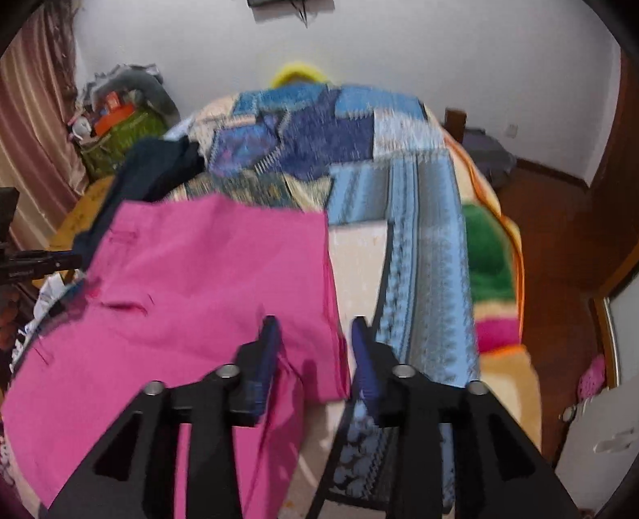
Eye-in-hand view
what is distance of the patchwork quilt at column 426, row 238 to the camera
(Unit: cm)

25.1 centimetres

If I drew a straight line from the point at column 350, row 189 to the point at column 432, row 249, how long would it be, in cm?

15.8 centimetres

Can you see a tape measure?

Nope

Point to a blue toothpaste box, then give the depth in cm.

Not visible

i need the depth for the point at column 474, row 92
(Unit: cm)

94.4 centimetres

